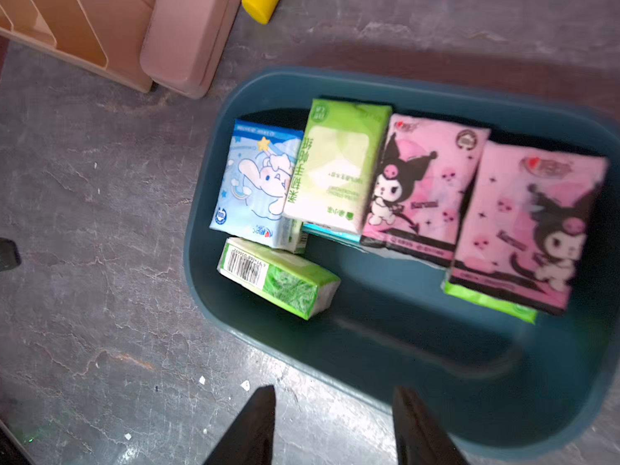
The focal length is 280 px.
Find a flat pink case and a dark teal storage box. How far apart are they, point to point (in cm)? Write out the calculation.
Flat pink case: at (182, 42), depth ≈ 25.1 cm
Dark teal storage box: at (476, 388), depth ≈ 18.1 cm
Difference across the image ≈ 34.3 cm
Depth difference = 25.1 - 18.1 = 7.0 cm
Straight-line distance = sqrt(difference across the image^2 + depth difference^2) = sqrt(34.3^2 + 7.0^2) = 35.0 cm
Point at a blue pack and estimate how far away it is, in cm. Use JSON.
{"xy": [256, 185], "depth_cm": 18.4}
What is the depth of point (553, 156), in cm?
13.6
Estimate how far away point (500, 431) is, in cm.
14.2
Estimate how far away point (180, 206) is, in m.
0.283
